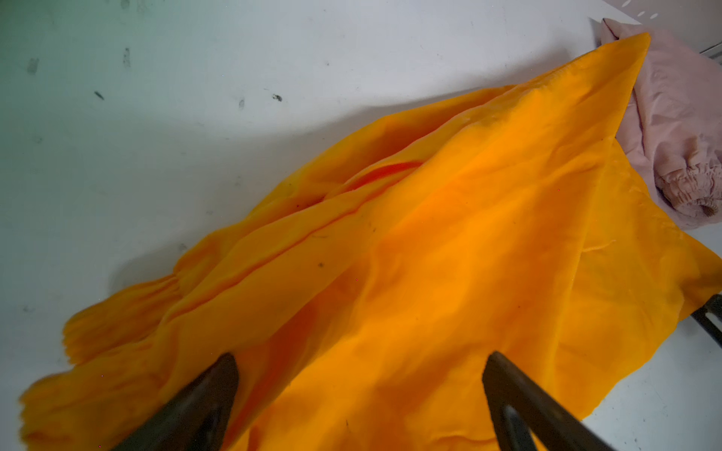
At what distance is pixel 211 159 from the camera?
155 millimetres

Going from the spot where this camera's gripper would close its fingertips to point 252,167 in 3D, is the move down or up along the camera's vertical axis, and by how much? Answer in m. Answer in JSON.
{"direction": "up", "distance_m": 0.082}

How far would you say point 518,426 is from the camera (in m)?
0.08

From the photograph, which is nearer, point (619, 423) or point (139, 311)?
point (139, 311)

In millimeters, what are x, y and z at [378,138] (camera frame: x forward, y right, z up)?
(183, 14, 55)

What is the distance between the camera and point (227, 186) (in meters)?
0.16

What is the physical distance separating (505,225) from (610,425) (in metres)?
0.23

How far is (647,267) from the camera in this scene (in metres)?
0.27

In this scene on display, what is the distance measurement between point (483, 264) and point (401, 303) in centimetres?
7.5

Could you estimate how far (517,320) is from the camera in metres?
0.19

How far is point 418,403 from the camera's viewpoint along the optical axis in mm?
163

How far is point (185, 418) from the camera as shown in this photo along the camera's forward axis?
68mm

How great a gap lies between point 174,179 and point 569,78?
0.33 m

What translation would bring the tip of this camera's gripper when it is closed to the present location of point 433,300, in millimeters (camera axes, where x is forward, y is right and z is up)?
(82, 52, -1)

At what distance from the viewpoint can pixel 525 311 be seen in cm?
19.2

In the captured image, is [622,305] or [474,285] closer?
[474,285]

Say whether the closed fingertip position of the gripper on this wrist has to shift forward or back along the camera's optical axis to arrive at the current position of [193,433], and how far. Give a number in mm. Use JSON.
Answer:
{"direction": "back", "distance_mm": 22}

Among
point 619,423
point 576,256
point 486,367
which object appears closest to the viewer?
point 486,367

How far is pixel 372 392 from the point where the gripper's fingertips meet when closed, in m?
0.08

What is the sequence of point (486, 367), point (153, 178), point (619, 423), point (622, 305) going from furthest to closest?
point (619, 423), point (622, 305), point (153, 178), point (486, 367)

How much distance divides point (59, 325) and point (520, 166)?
307mm

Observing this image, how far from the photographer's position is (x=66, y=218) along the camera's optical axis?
4.99 inches

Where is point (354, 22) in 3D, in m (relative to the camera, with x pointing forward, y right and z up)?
(0.211, -0.004, 0.153)

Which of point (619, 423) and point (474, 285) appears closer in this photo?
point (474, 285)

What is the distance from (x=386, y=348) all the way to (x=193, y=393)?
11.3cm

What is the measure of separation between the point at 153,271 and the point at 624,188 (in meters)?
0.44

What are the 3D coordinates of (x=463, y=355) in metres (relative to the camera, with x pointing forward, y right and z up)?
(0.177, 0.072, -0.089)
